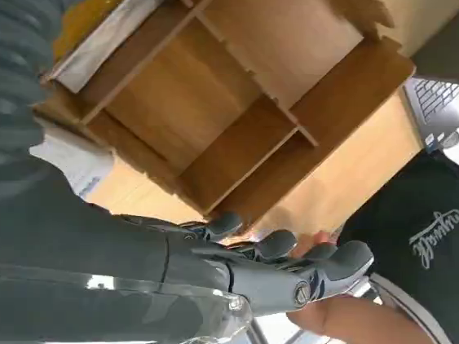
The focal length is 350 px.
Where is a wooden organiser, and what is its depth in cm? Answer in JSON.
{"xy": [227, 129], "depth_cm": 29.3}
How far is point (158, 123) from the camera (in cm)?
27.5
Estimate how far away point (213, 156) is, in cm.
28.5
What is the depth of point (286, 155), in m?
0.284
